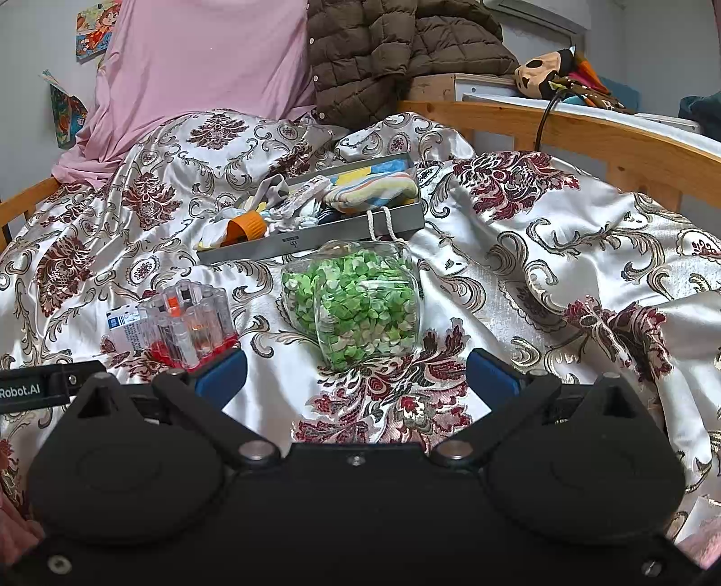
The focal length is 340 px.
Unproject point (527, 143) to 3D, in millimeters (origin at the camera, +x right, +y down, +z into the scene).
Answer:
(270, -224, 467)

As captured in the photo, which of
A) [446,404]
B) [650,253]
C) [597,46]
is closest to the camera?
[446,404]

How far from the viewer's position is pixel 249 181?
73.0 centimetres

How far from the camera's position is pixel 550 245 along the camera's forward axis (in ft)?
0.945

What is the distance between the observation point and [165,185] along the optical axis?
67.2 centimetres

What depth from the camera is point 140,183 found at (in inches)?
25.75

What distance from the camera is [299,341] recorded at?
1.051 feet

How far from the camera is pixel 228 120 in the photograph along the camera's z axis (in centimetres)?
82.9

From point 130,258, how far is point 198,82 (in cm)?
87.0

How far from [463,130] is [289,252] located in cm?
44.5

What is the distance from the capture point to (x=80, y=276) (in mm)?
405

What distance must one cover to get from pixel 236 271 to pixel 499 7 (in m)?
1.755

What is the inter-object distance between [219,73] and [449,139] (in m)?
0.929

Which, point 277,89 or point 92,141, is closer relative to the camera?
point 92,141

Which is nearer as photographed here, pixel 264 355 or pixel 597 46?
pixel 264 355

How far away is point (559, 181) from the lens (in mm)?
319

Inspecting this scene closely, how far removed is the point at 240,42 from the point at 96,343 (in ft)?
3.886

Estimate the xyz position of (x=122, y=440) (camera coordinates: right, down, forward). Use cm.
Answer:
(-4.8, 3.2, 4.8)

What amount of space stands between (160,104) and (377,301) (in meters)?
1.170

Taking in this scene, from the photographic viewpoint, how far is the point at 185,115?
881 millimetres

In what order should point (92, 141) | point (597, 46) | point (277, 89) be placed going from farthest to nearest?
point (597, 46)
point (277, 89)
point (92, 141)

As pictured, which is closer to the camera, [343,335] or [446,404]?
[446,404]

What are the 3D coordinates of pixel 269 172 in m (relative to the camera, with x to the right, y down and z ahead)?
(-0.223, -0.258, 0.752)
